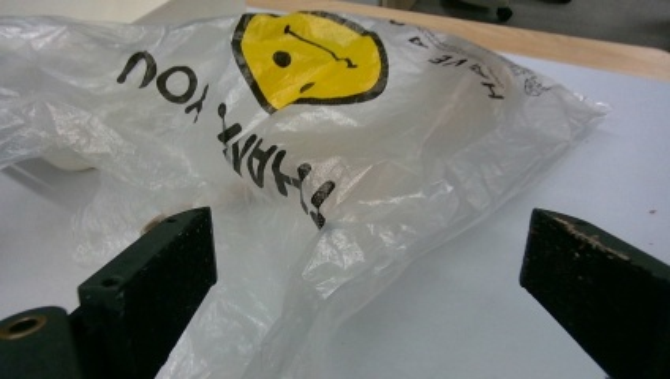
**Question:** Is the surface at (526,299) more remote from the camera than the surface at (606,294)?
**Answer:** Yes

**Question:** Which is further into the scene, the surface at (569,70) or the surface at (574,180)?
**Answer:** The surface at (569,70)

**Question:** Which is nearer in depth, the surface at (38,223) or the surface at (29,286)?
**Answer:** The surface at (29,286)

**Question:** How much distance lies between the surface at (29,286) and the surface at (526,299), point to point? Roughly is fine.
**Answer:** Approximately 13 inches

**Question:** What's the z-distance of the surface at (463,289) from the camera? Roughly is fine.
**Answer:** Approximately 8 inches

